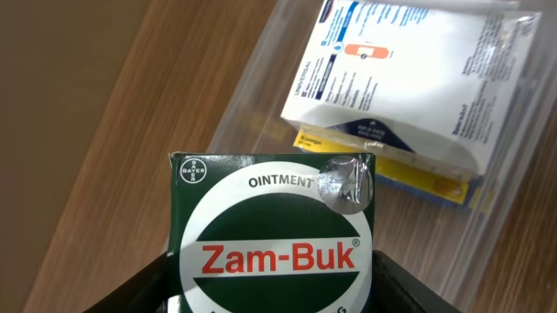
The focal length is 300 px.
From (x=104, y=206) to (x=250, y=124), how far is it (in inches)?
8.16

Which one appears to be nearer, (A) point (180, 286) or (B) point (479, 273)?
(A) point (180, 286)

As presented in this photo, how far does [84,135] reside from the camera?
376 millimetres

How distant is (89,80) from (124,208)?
16.8 centimetres

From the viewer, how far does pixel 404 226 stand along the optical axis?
0.663 ft

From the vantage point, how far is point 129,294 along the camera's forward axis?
0.064 metres

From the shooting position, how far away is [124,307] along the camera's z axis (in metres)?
0.060

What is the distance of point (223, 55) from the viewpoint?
1.036 ft

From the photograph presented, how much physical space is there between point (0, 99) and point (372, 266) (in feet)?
1.262

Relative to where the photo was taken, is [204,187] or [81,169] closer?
[204,187]

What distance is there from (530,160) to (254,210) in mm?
188

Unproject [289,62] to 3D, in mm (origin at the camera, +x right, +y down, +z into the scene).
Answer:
(10, -87, 276)

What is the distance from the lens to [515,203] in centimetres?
17.8

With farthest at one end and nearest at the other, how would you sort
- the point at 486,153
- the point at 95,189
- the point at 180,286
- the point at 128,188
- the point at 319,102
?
1. the point at 95,189
2. the point at 128,188
3. the point at 319,102
4. the point at 486,153
5. the point at 180,286

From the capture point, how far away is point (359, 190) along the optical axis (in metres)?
0.087

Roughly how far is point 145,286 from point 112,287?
30.0 cm

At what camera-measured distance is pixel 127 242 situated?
314 millimetres

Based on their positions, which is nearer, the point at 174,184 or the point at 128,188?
the point at 174,184

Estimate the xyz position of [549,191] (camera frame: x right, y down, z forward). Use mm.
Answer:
(159, 21, 173)

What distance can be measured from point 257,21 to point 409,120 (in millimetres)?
219

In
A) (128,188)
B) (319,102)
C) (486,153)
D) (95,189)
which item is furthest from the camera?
(95,189)

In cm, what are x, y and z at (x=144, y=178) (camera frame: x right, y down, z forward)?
(-14.8, 2.5, 32.5)

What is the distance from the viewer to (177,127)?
1.052ft
